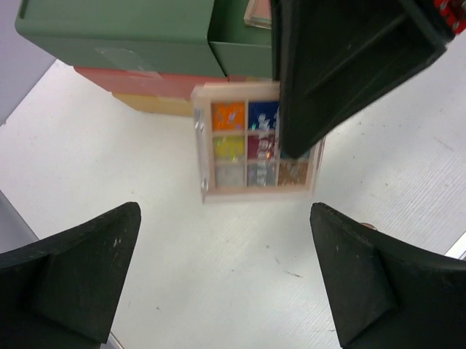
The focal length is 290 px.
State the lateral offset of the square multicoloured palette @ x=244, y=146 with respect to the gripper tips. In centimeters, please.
1.1 centimeters right
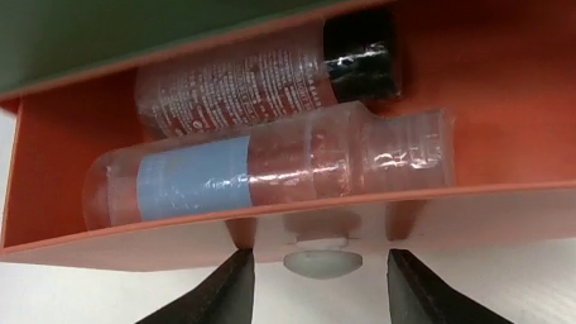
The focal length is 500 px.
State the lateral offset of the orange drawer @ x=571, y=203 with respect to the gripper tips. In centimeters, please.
5.7 centimeters right
